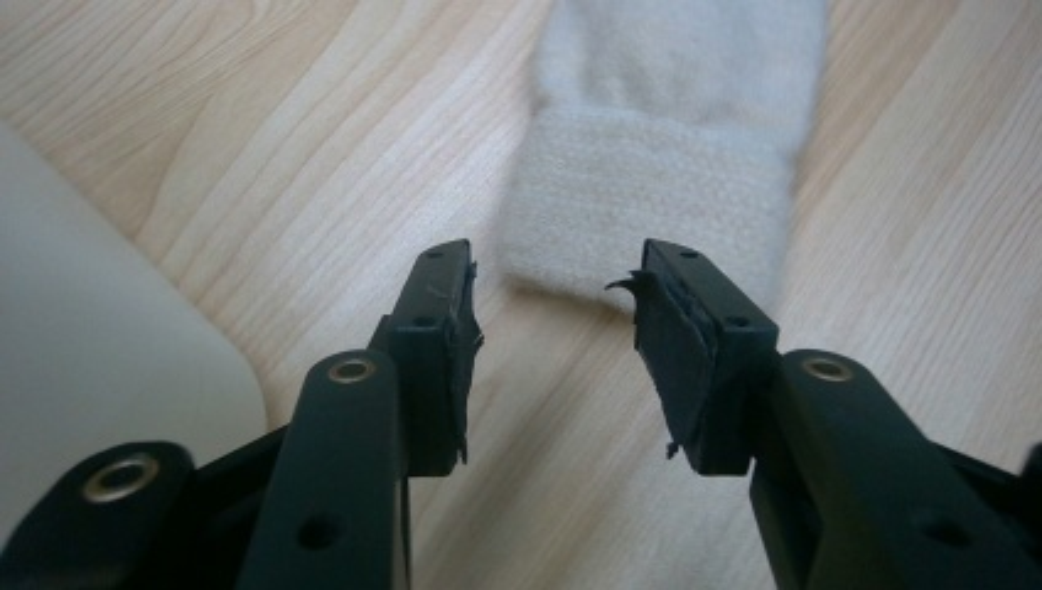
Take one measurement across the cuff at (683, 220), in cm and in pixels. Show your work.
Actual span ≈ 8.0 cm
Opposite edges: (512, 188), (784, 240)
Span in the image = √((784 − 512)² + (240 − 188)²) = 277 px
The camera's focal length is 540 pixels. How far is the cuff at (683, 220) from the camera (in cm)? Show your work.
Distance = focal length × actual span / span in the image = 540 × 8.0 / 277 = 15.6 cm
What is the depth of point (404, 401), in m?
0.081
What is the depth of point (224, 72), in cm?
17.9
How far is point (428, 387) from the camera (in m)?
0.081
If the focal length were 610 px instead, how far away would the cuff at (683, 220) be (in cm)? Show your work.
Distance = focal length × actual span / span in the image = 610 × 8.0 / 277 = 17.6 cm
